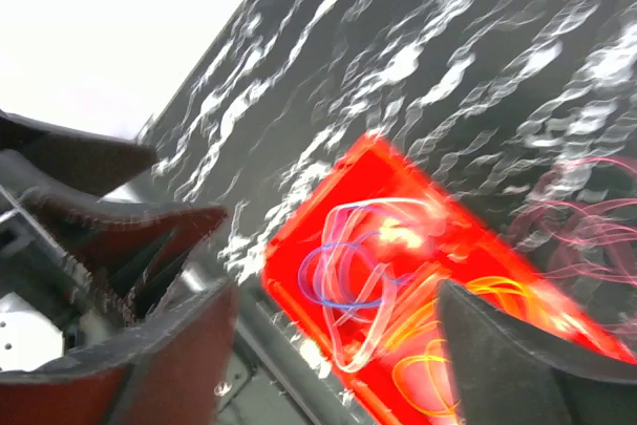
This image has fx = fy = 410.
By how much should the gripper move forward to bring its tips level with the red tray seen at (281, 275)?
5.7in ahead.
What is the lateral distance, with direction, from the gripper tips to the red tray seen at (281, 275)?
I'd say 2.1in left.
